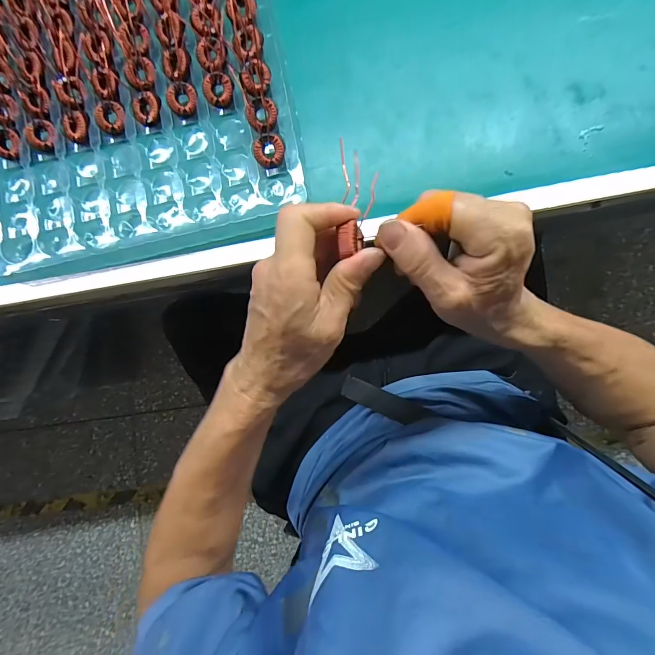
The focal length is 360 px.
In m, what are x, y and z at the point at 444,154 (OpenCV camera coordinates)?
(0.101, -0.150, 0.312)

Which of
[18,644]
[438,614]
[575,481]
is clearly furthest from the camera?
[18,644]

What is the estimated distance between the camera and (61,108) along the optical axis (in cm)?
33.3

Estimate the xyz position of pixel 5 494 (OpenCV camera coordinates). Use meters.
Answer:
(-0.948, 0.491, 1.057)

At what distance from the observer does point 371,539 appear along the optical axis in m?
0.252

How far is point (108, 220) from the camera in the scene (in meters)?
0.323

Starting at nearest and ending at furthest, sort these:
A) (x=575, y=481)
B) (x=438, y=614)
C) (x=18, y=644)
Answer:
(x=438, y=614) → (x=575, y=481) → (x=18, y=644)

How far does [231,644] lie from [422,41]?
0.483 metres

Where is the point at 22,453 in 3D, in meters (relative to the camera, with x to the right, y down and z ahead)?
(-0.903, 0.374, 1.062)

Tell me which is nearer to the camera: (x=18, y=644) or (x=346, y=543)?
(x=346, y=543)

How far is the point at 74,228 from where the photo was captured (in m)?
0.324

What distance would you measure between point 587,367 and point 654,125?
21.4cm

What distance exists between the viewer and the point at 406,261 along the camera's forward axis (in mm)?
204

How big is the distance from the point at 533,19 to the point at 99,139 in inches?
15.72

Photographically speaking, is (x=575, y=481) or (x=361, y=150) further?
(x=361, y=150)

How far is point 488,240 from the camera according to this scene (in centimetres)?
19.0

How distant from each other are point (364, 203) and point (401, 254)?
0.123 m

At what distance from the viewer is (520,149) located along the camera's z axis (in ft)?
1.000

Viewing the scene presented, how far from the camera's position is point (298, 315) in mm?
204

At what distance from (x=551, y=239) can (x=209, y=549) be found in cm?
107.8

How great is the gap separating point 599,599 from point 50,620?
4.629ft

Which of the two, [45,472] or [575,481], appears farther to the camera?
[45,472]

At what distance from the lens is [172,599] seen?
25.8 cm
